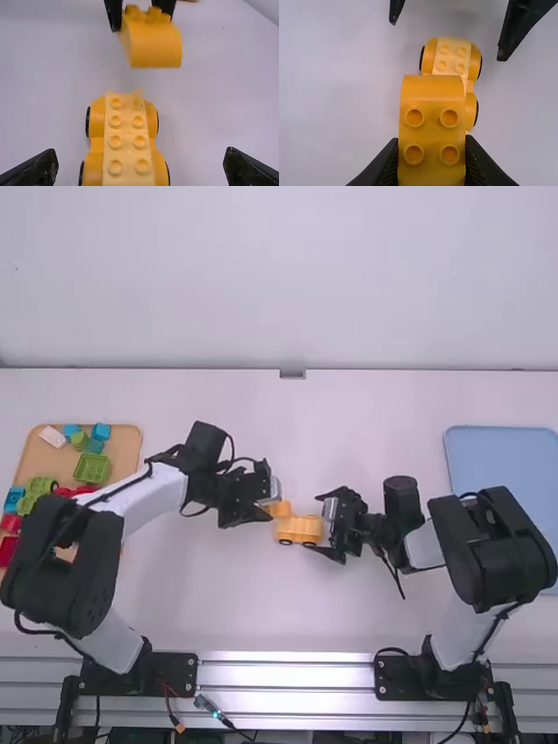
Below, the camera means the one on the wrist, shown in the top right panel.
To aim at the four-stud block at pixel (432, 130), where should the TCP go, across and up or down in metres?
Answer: 0.000 meters left, 0.016 meters up
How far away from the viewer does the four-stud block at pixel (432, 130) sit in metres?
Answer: approx. 0.083 meters
